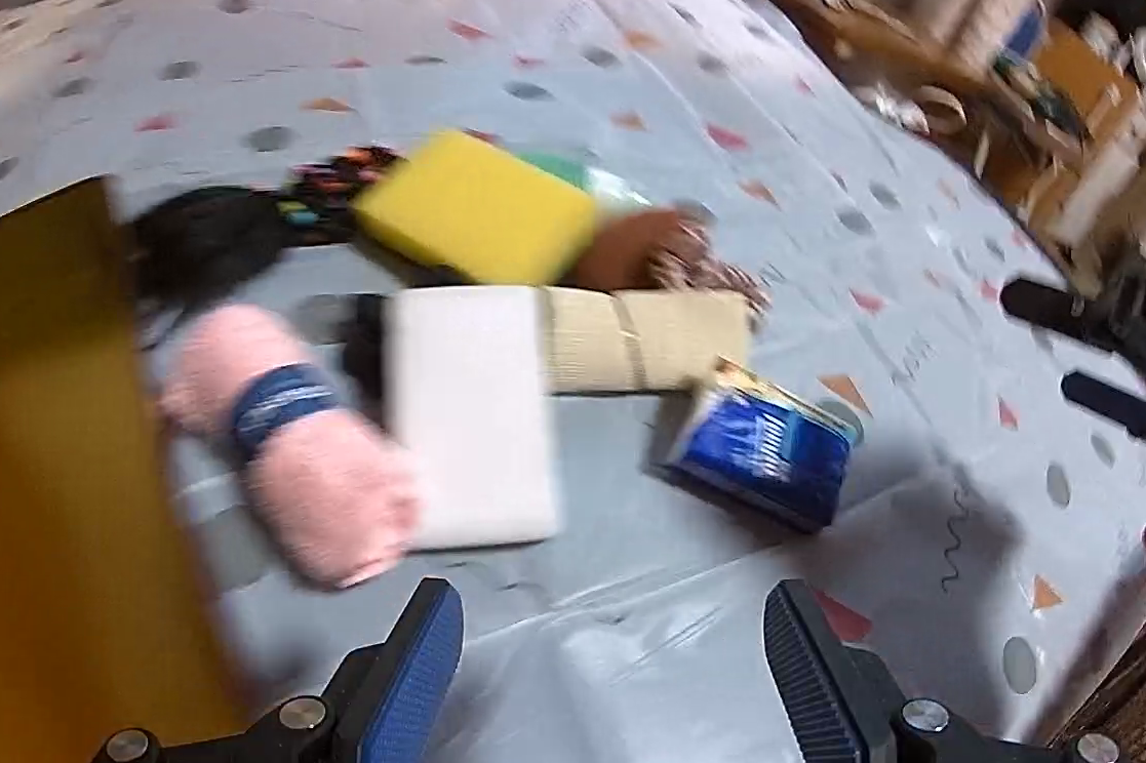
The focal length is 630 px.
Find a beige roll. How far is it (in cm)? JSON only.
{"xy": [605, 340], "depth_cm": 27.7}
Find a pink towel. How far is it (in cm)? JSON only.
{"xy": [331, 484], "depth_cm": 18.4}
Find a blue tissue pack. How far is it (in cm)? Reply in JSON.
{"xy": [754, 442], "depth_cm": 26.3}
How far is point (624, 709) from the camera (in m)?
0.210
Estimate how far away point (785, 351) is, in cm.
35.1
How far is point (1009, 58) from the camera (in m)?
1.335
